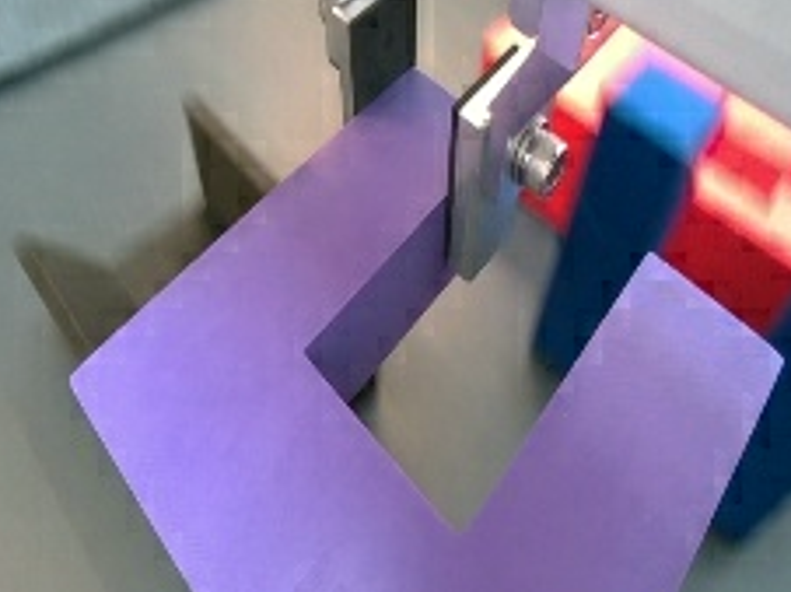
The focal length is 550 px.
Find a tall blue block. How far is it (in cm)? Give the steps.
Pixel: (649, 141)
Edge pixels: (580, 204), (659, 241)
Size in the image = √((659 - 580)² + (241 - 204)²) = 87 px
True size ≈ 2.8 cm
Distance from the camera = focal length × true size / size in the image = 550 × 2.8 / 87 = 17.7 cm
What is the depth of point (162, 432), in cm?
10.6
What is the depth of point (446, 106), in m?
0.146
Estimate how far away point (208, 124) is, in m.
0.236
